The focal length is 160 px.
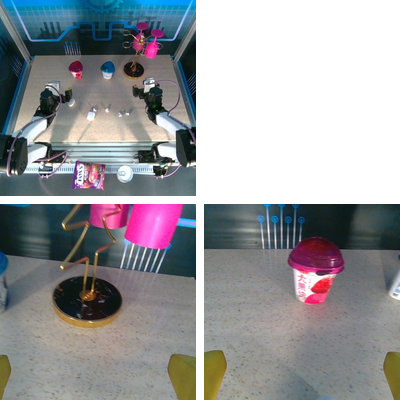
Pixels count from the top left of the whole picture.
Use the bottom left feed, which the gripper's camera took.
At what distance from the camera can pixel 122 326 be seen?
32.9cm

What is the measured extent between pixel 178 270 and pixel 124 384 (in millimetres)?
402

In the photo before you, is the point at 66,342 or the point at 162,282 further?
the point at 162,282

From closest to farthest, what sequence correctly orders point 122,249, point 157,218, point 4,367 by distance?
1. point 4,367
2. point 157,218
3. point 122,249

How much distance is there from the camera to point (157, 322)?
351 mm

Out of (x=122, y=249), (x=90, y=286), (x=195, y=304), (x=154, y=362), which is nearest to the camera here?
(x=154, y=362)

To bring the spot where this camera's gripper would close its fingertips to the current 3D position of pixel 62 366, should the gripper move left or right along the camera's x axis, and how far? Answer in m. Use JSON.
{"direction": "left", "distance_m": 0.051}

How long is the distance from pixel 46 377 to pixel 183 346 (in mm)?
253

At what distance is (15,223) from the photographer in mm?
427

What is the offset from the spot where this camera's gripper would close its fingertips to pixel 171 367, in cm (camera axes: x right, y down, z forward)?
(4.7, 0.2, 0.1)

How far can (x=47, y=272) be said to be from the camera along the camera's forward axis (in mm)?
439

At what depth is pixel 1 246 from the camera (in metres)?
0.47

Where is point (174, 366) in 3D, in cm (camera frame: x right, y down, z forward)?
(4.2, 3.6, 9.0)

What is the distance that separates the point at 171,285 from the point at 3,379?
471mm

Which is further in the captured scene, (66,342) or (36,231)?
(36,231)

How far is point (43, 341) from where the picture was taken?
27.7cm

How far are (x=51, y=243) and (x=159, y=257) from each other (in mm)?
319

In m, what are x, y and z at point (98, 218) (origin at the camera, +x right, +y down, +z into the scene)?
(0.000, -0.171, 0.327)

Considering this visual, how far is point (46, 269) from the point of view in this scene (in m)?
0.45

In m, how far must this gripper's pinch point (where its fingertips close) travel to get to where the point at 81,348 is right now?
0.19

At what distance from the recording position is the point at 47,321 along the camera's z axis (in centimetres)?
31.2

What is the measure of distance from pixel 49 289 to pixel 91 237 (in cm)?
19.1

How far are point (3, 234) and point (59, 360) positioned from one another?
0.41 m

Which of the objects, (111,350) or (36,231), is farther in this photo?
(36,231)

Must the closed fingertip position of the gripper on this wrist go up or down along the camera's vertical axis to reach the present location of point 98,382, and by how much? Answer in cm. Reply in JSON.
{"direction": "down", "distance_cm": 8.6}

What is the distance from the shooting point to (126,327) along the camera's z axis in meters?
0.33

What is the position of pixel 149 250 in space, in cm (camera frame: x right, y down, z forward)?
(14.5, -14.8, 46.5)
